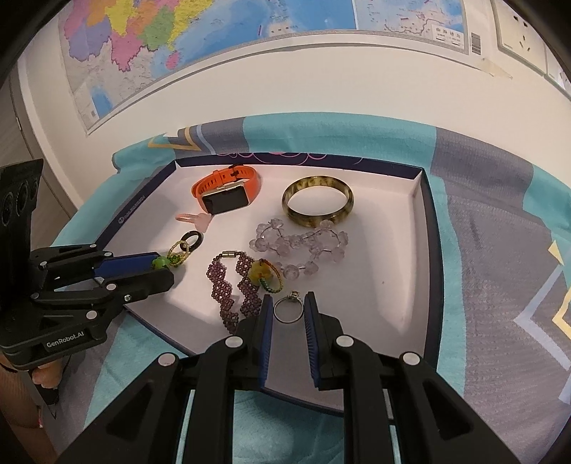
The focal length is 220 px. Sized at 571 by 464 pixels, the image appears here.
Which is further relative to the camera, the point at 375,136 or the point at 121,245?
the point at 375,136

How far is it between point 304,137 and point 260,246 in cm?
17.0

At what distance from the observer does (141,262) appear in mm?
148

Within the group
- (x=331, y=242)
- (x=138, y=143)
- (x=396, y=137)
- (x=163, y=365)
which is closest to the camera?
(x=163, y=365)

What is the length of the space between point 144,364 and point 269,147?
0.941ft

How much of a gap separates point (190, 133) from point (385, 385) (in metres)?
0.394

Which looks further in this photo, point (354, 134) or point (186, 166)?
point (186, 166)

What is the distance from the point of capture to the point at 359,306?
124mm

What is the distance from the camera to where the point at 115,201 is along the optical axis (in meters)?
0.288

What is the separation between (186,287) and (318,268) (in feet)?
0.326

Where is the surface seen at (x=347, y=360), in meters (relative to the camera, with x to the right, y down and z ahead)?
(0.022, 0.042, 0.070)

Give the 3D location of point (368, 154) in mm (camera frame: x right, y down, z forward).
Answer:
(99, -113, 237)

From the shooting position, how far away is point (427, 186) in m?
0.140

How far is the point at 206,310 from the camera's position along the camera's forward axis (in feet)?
0.454

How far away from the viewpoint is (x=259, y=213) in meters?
0.190

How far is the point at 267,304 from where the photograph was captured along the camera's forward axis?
0.109m

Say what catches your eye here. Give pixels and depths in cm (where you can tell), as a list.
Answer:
- ring [288,309]
- white tray [410,257]: 13.8 cm
- clear bead strand [295,241]
- woven bracelet [232,285]
- watch [224,194]: 18.6 cm
- bangle [317,205]

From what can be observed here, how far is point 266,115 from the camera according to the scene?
26.0 centimetres
